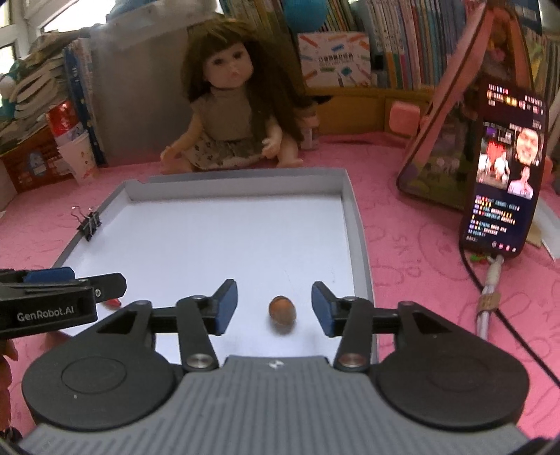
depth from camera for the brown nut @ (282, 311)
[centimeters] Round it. 18cm
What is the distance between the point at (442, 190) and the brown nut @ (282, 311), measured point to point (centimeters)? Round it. 23cm
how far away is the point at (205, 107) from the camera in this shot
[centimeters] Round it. 35cm
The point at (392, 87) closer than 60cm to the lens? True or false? true
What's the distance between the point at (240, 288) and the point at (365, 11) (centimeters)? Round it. 46cm
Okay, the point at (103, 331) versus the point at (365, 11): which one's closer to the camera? the point at (103, 331)
